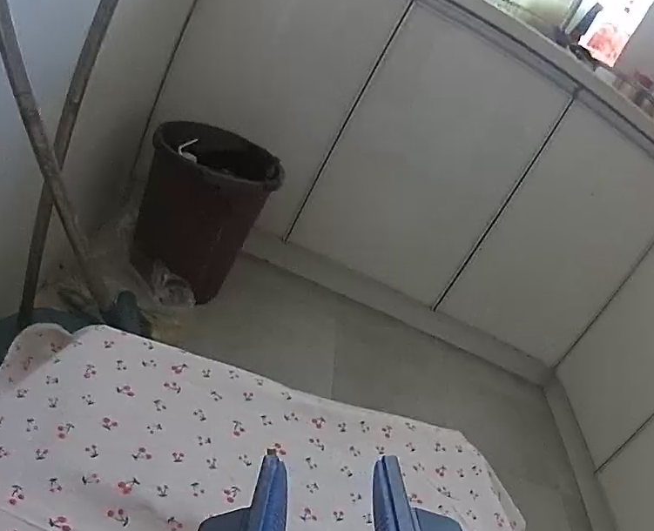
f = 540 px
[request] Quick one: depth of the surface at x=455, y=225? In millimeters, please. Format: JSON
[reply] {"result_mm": 1207}
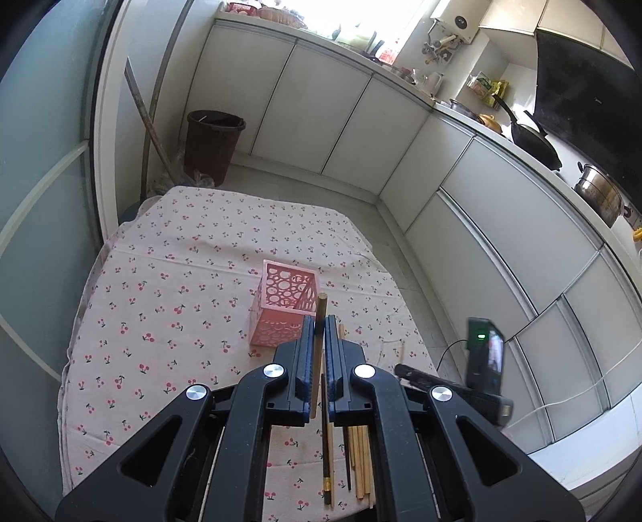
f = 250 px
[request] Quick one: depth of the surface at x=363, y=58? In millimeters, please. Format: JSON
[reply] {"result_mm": 853}
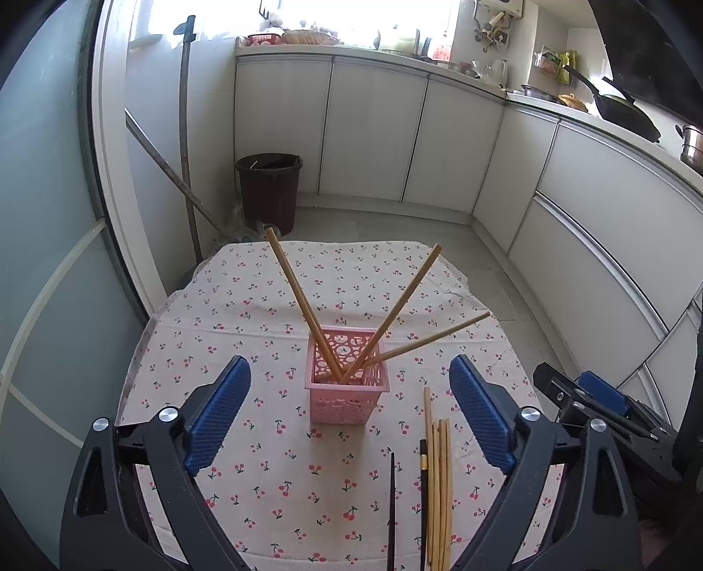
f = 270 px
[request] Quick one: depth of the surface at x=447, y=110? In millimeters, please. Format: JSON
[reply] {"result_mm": 952}
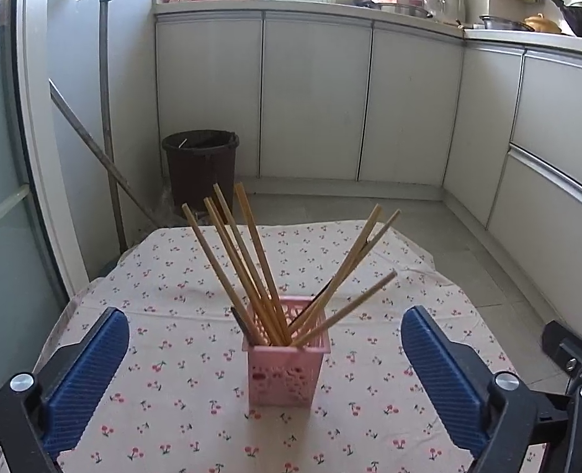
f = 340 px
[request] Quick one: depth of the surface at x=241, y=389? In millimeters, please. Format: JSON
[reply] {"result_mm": 355}
